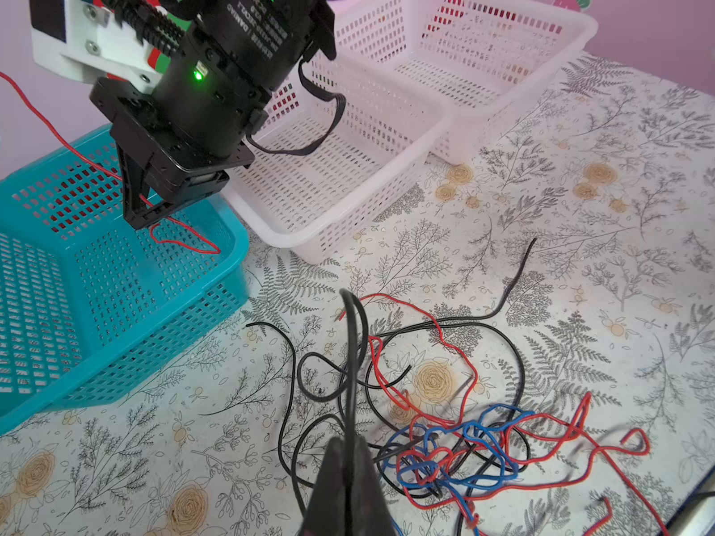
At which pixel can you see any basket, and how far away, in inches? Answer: (182, 232), 18 in
